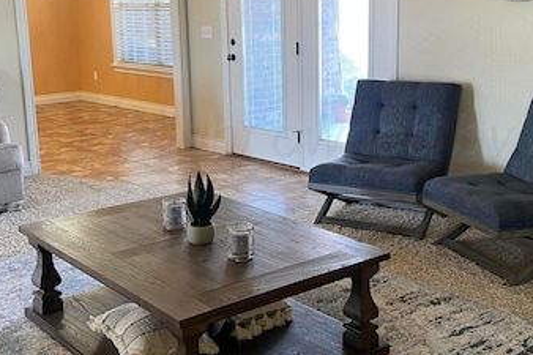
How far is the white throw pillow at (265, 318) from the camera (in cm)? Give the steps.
Opposite edges: (230, 333), (293, 312)
Actual size ≈ 26.8 cm
Size in pixels = sqrt((293 - 230)^2 + (333 - 312)^2) = 66 px
Focal length ≈ 730 px
Distance = focal length * actual size / size in pixels = 730 * 26.8 / 66 = 296.4 cm
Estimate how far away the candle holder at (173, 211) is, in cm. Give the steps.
Opposite edges: (173, 195), (173, 231)
Actual size ≈ 15.1 cm
Size in pixels = 231 - 195 = 36 px
Distance = focal length * actual size / size in pixels = 730 * 15.1 / 36 = 306.2 cm
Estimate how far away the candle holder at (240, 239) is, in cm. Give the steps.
Opposite edges: (241, 223), (241, 263)
Actual size ≈ 14.9 cm
Size in pixels = 263 - 223 = 40 px
Distance = focal length * actual size / size in pixels = 730 * 14.9 / 40 = 271.9 cm
